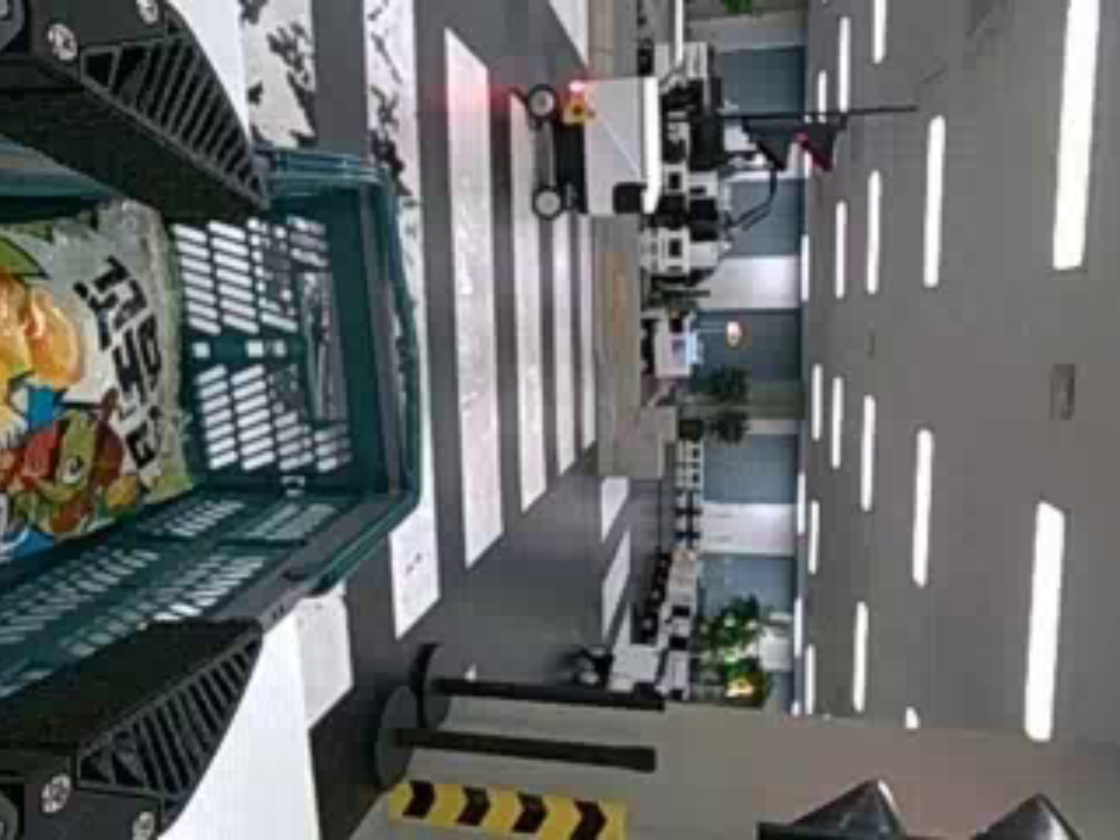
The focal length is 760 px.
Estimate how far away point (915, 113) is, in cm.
637.4
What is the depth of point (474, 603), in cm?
342.4
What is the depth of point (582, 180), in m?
4.383
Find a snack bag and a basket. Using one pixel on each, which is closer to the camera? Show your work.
Snack bag: pixel (43, 418), depth ≈ 32.0 cm
Basket: pixel (299, 309), depth ≈ 44.8 cm
Comparison: 32.0 < 44.8
Closer to the camera: snack bag
